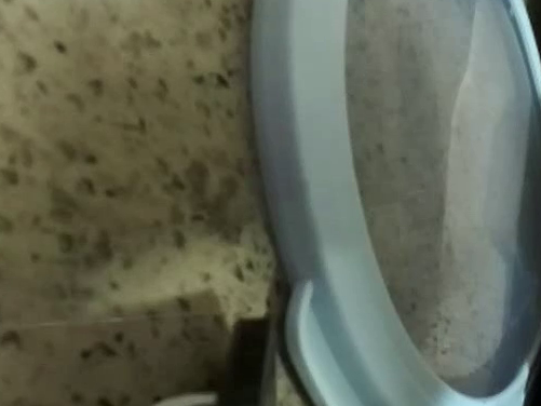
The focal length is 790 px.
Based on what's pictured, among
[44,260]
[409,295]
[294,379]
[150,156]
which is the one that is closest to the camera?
[44,260]

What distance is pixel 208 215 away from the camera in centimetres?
15.8

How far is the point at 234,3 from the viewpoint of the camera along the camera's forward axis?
0.176 meters

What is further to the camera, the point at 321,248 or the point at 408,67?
the point at 408,67

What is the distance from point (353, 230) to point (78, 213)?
63mm

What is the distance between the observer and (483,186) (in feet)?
0.893

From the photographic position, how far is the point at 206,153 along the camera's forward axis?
0.527ft

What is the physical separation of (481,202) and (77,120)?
0.170 m

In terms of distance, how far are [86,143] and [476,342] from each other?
0.159 metres

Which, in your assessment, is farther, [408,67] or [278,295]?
[408,67]

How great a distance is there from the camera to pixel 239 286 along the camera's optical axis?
0.162 m

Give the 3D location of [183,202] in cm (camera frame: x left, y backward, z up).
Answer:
(1.6, -15.3, 0.0)

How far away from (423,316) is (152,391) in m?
0.107

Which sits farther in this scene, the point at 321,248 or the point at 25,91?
the point at 321,248

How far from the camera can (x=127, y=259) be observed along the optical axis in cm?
14.0

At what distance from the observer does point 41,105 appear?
0.131 m

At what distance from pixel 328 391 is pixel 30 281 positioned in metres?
0.073

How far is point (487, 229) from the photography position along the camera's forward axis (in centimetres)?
27.1

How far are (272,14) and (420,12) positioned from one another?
9.0cm

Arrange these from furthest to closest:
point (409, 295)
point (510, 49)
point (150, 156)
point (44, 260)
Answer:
1. point (510, 49)
2. point (409, 295)
3. point (150, 156)
4. point (44, 260)

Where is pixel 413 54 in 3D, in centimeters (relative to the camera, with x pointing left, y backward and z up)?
(-4.4, -24.2, 4.5)

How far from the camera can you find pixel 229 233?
0.532ft

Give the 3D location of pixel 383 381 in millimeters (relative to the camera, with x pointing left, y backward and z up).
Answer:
(-25, -174, -40)
